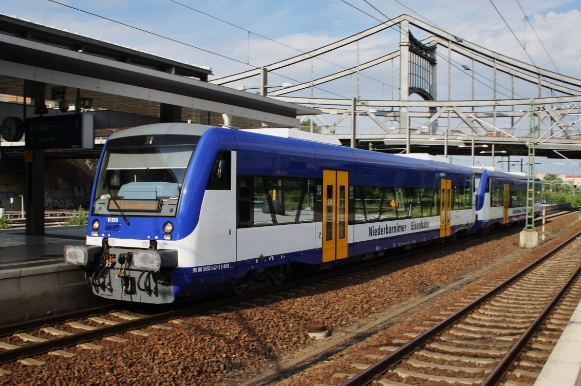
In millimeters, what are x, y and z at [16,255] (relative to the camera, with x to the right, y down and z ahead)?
(-5392, 1237, 10744)

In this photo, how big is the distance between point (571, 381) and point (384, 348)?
241 cm

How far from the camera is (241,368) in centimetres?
673

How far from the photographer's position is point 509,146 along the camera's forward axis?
54908 mm

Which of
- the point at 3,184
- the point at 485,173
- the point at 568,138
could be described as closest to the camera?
the point at 485,173

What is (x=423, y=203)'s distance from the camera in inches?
674

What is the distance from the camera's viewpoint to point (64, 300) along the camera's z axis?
354 inches

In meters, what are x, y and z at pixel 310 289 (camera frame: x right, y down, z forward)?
(0.39, 1.96, 11.11)

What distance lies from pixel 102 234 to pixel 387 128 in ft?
155

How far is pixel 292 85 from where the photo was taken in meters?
17.3

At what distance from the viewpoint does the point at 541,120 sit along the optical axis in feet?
161

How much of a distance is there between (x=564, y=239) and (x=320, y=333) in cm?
2013

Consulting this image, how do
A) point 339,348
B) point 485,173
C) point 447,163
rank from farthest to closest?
1. point 485,173
2. point 447,163
3. point 339,348

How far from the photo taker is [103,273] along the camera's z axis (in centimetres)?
858

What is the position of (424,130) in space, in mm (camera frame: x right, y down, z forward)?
(15598, -7263, 64051)

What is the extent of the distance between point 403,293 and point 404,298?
379mm

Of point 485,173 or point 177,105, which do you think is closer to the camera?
point 177,105

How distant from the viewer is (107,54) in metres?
22.1

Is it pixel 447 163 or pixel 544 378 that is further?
pixel 447 163

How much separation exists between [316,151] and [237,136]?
2668 millimetres

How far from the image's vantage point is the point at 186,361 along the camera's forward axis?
21.4ft

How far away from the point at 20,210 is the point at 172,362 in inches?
1563

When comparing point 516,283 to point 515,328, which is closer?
point 515,328
